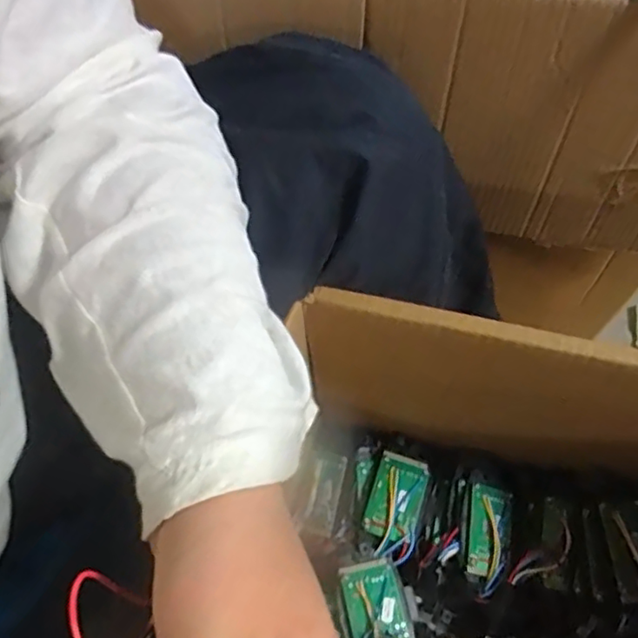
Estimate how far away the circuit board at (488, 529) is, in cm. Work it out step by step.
Endpoints: (490, 485), (484, 577)
True span ≈ 8.8 cm
Span in pixels = √((490 − 484)² + (577 − 485)²) = 92 px
Focal length ≈ 590 px
Depth = focal length × true span ÷ span in pixels = 590 × 8.8 ÷ 92 = 56.4 cm
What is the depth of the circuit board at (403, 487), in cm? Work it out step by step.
Endpoints: (406, 456), (381, 538)
True span ≈ 8.6 cm
Span in pixels = √((406 − 381)² + (538 − 456)²) = 86 px
Depth = focal length × true span ÷ span in pixels = 590 × 8.6 ÷ 86 = 59.0 cm
